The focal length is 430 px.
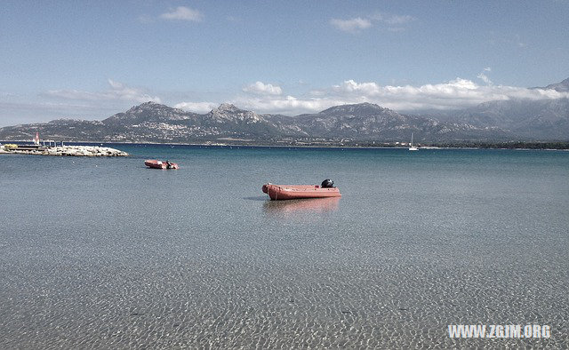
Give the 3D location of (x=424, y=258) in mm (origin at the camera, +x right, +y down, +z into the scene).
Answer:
(7534, 4520, 23391)

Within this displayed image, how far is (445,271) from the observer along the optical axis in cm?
2125

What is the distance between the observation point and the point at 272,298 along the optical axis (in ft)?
57.1

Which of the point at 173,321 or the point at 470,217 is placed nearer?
the point at 173,321

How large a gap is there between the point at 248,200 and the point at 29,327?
32217 millimetres

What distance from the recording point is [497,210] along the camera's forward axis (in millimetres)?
40469

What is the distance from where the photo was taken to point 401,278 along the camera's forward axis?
2014 cm

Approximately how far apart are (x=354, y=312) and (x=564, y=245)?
59.6ft

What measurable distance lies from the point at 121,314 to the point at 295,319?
20.6 ft

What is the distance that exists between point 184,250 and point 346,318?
1200 cm

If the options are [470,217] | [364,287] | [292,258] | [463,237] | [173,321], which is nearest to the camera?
[173,321]

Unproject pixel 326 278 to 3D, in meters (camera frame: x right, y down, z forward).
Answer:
(1.93, 4.74, 19.91)

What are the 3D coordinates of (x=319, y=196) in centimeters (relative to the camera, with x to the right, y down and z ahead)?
(386, 239, 4775)

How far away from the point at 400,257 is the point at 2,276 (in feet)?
63.6

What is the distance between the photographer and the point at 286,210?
1572 inches

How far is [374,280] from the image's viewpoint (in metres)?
19.8

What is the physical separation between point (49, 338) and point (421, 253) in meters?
18.6

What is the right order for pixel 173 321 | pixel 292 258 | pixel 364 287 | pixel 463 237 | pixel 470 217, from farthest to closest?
pixel 470 217 > pixel 463 237 > pixel 292 258 > pixel 364 287 > pixel 173 321

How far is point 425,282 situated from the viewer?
64.4 feet

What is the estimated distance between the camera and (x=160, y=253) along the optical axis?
78.1ft

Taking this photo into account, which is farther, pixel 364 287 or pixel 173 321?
pixel 364 287

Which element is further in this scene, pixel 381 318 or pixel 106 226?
pixel 106 226

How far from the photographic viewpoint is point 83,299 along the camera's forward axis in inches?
666
